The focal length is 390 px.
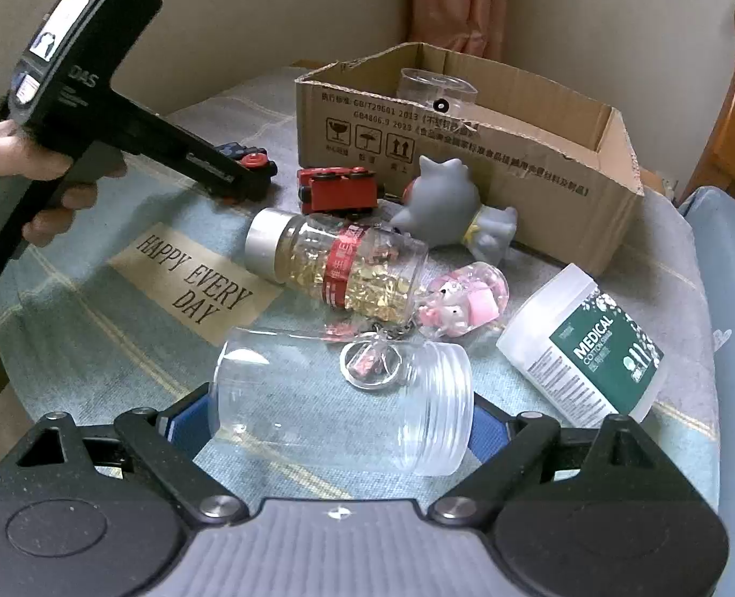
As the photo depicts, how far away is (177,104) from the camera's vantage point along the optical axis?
1.469 feet

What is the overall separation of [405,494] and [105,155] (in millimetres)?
231

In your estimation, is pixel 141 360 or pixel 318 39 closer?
pixel 141 360

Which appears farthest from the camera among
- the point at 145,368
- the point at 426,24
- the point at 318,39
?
the point at 426,24

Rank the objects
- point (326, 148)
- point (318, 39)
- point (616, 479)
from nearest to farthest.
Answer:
point (616, 479)
point (326, 148)
point (318, 39)

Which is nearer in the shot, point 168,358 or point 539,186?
point 168,358

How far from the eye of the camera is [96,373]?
0.177 m

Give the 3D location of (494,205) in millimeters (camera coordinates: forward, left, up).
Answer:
(255, -86, 62)

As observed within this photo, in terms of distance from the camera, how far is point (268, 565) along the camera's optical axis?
43mm

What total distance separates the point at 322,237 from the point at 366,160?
0.110 m

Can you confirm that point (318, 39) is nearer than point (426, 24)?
Yes

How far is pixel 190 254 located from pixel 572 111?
422 millimetres

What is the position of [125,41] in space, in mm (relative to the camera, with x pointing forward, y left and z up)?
(123, 103, 113)

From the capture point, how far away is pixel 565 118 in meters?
0.391

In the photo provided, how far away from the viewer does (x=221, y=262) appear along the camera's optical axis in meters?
0.240

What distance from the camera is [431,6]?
0.780 meters

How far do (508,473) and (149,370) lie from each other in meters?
0.182

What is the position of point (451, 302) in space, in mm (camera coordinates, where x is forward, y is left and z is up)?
(202, -43, -2)

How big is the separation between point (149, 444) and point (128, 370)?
137mm

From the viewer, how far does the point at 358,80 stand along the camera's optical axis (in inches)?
13.04

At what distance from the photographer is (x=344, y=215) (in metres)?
0.256

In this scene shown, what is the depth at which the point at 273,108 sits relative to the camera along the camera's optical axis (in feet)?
1.303

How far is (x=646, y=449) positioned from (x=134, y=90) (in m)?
0.539
